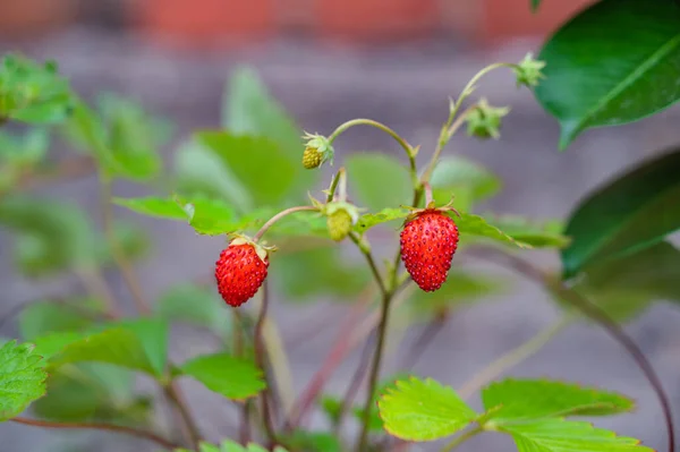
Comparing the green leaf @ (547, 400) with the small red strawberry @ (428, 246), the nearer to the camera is the small red strawberry.
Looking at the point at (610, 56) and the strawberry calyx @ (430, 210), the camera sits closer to the strawberry calyx @ (430, 210).
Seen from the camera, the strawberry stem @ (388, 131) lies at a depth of 19.5 cm.
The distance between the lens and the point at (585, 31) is 23.4 cm.
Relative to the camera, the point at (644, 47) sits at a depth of 22.8 cm.
